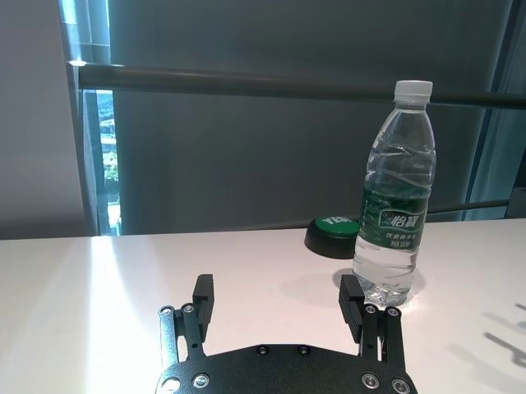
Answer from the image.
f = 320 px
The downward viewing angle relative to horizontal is 17 degrees.
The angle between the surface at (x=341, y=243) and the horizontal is 80 degrees.
